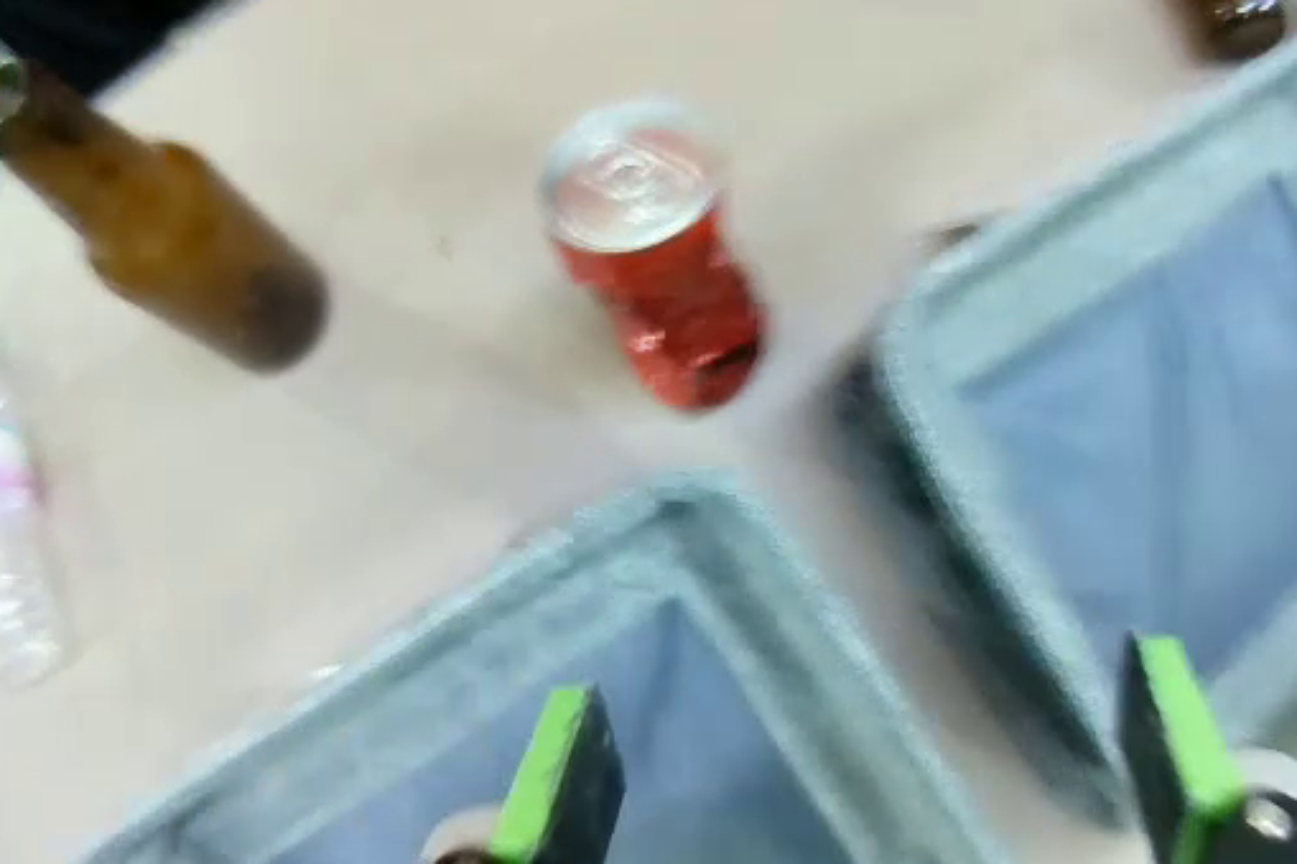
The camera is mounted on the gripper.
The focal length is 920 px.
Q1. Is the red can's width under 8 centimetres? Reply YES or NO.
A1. YES.

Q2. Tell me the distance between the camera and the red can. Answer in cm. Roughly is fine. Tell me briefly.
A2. Around 24 centimetres.

